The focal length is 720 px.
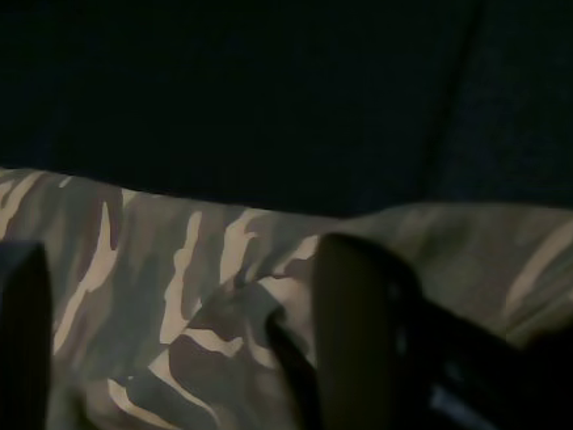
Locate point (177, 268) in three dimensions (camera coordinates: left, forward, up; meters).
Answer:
(0.049, 0.317, -0.024)

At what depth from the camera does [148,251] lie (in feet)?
1.07

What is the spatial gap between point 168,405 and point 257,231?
0.09 meters

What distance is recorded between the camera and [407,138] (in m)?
0.32

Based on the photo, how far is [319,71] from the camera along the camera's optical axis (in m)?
0.35

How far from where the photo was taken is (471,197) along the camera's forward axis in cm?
29.6

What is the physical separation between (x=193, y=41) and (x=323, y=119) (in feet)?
0.32

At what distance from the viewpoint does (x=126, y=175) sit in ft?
1.17

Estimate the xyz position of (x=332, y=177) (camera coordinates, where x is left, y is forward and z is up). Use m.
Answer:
(-0.018, 0.320, 0.015)

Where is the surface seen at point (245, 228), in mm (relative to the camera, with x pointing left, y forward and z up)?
(19, 315, -6)

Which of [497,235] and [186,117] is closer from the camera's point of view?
[497,235]

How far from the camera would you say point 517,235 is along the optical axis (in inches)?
10.29

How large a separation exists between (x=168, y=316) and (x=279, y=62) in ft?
0.45

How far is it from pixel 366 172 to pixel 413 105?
3.6 cm

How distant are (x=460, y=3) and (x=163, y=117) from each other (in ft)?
0.48

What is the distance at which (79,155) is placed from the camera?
37.5 cm

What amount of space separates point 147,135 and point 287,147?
0.254ft

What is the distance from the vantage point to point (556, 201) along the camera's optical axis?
285mm

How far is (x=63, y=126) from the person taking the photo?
0.39 m
